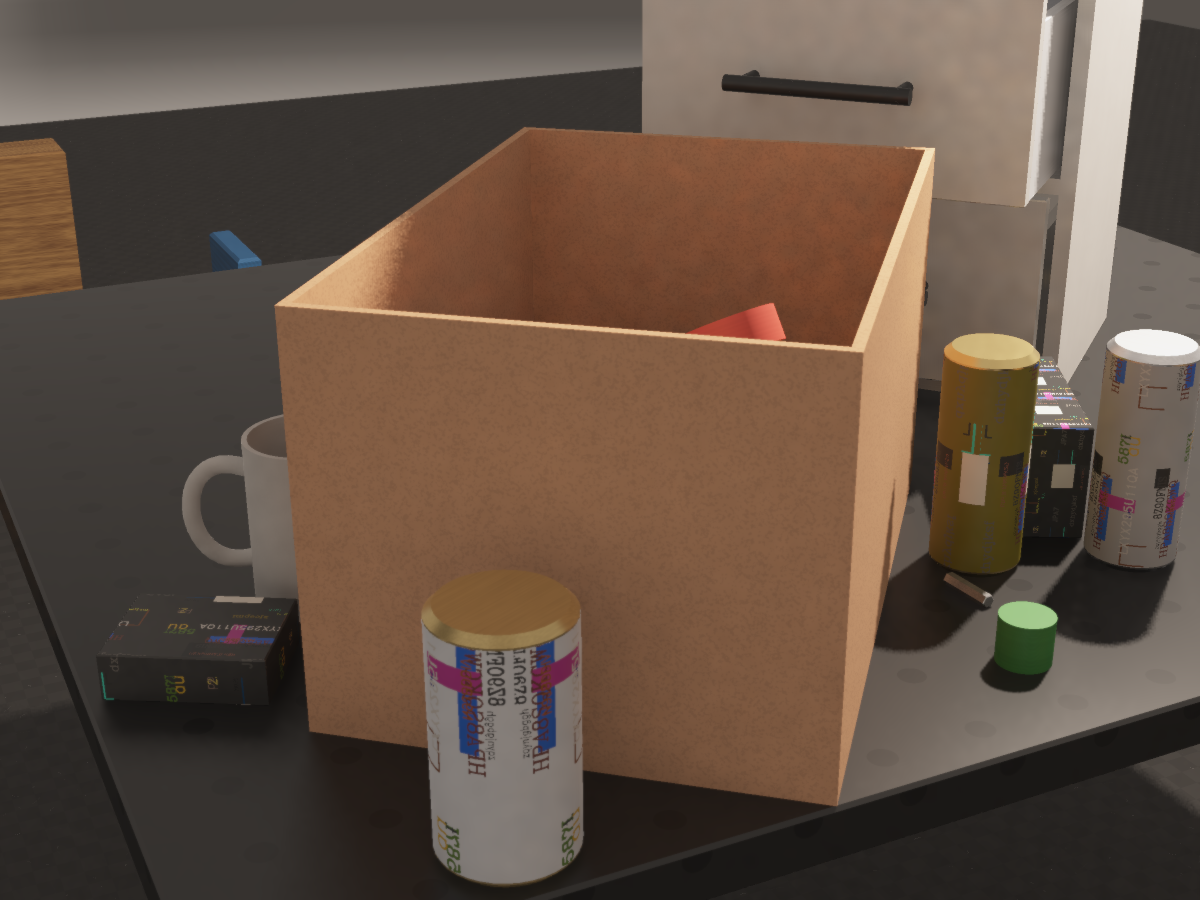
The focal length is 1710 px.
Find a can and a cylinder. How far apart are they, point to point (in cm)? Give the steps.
Can: at (983, 453), depth ≈ 95.8 cm
Cylinder: at (1025, 637), depth ≈ 88.2 cm
Gap in the image plane ≈ 9.5 cm
Depth gap = 95.8 - 88.2 = 7.6 cm
Distance = √(gap in the image plane² + depth gap²) = √(9.5² + 7.6²) = 12.2 cm
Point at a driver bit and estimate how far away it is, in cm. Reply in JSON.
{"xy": [968, 589], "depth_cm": 96.5}
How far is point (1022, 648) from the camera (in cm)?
88.5
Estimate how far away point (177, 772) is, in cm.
81.0
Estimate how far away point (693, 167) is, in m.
1.072
